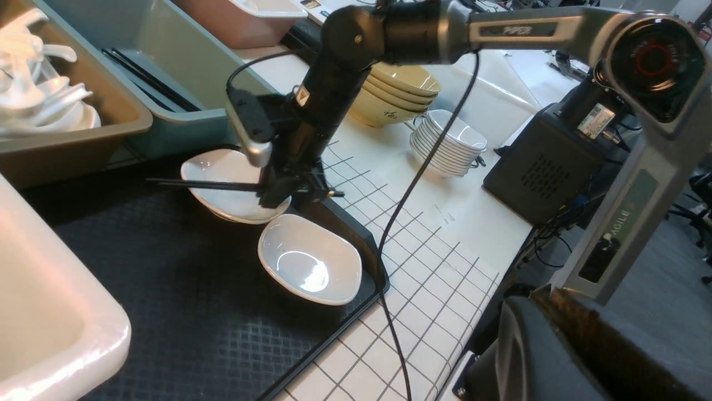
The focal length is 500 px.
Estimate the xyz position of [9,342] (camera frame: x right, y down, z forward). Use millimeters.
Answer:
(-218, 85, 315)

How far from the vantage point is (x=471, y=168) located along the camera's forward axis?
1.111 metres

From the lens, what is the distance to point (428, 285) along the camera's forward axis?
0.696 metres

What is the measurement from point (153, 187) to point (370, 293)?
0.286m

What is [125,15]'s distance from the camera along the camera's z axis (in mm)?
765

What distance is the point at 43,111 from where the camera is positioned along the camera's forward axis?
47.9 centimetres

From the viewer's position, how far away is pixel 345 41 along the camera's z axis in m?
0.470

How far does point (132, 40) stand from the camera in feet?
2.611

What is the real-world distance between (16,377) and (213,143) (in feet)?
1.572

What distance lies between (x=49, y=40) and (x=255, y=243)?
32.8 centimetres

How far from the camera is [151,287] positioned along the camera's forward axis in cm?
48.0

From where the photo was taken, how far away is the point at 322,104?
1.684 feet

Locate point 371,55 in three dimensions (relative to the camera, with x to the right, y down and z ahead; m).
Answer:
(0.013, -0.143, 0.477)

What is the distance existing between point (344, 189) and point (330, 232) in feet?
0.533

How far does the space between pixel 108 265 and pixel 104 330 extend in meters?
0.230

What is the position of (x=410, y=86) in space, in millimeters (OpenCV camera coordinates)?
(101, -231, 962)

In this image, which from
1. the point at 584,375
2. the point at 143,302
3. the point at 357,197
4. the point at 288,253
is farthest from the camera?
the point at 357,197

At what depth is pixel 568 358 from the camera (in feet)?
0.289

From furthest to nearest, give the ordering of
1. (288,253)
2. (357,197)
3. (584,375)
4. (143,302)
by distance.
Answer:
1. (357,197)
2. (288,253)
3. (143,302)
4. (584,375)

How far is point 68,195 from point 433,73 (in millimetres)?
895

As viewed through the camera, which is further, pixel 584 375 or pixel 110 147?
pixel 110 147

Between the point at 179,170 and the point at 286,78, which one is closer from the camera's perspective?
the point at 179,170

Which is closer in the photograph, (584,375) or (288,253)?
(584,375)
